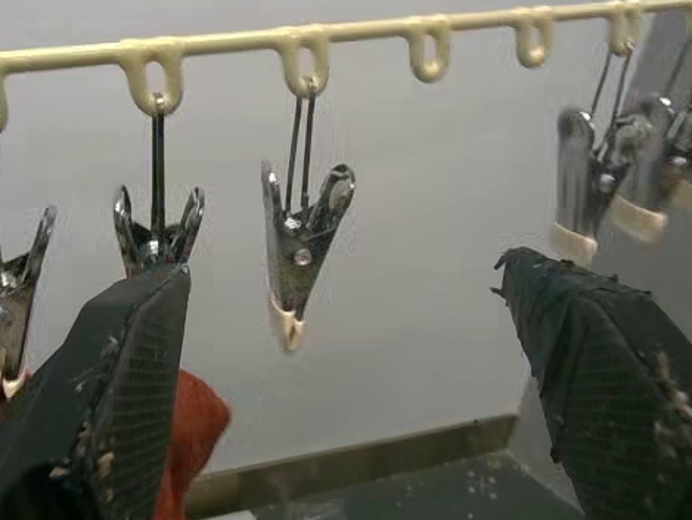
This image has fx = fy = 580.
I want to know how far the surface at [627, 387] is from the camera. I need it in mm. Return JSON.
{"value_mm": 71}
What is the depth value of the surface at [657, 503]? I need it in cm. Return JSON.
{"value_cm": 6.8}
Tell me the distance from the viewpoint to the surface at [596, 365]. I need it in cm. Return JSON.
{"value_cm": 7.8}
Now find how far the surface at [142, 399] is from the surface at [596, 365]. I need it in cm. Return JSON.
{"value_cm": 5.9}
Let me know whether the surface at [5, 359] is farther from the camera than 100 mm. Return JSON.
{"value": true}
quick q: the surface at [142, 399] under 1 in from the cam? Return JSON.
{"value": false}
